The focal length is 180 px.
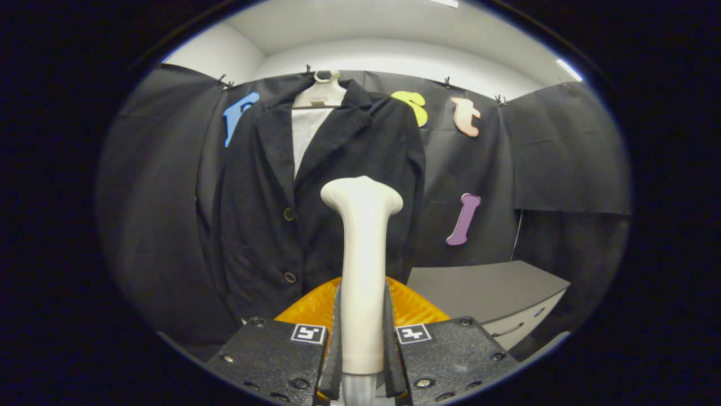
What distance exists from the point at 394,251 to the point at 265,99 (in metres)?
1.096

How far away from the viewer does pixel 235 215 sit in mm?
282

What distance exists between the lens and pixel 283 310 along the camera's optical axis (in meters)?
0.273

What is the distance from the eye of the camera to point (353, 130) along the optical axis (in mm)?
299

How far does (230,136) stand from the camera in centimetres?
72.3

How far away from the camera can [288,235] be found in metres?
0.285

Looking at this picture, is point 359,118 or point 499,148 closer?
point 359,118

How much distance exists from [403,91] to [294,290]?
1.032 metres

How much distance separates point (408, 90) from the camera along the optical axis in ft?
2.461

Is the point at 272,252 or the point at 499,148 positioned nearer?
the point at 272,252

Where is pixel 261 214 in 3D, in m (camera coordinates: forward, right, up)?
(0.287, -0.181, -0.008)

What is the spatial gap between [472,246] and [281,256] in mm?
925

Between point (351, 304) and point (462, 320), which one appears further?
point (351, 304)

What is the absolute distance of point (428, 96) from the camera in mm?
753

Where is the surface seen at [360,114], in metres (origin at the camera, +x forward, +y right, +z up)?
(0.304, -0.010, 0.207)

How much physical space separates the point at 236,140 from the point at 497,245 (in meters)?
1.193

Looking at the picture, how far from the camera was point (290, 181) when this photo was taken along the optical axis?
283 millimetres
